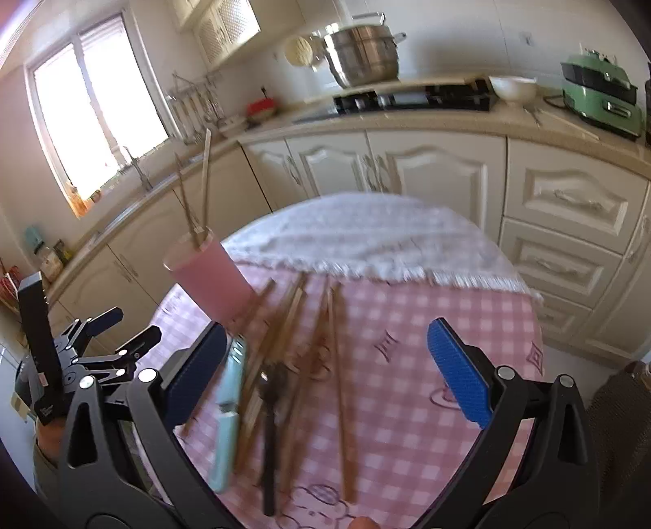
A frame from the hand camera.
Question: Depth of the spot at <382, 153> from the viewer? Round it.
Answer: The camera is 0.70 metres from the spot at <382, 153>.

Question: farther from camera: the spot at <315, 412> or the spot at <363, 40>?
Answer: The spot at <363, 40>.

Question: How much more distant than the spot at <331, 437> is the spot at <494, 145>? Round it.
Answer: The spot at <494, 145> sits 0.27 metres further back.

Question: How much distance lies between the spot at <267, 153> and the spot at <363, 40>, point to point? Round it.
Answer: 0.67 metres

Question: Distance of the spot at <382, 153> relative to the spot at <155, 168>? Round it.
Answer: About 1.48 metres, straight-line.

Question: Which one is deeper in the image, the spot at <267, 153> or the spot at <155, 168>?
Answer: The spot at <155, 168> is the more distant one.

